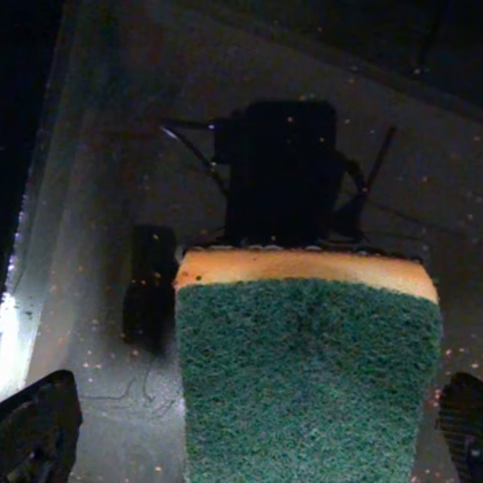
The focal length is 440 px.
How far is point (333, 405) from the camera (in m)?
0.09
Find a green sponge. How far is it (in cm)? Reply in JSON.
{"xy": [309, 353], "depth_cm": 8.9}
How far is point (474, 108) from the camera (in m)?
0.10
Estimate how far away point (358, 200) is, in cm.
11.0
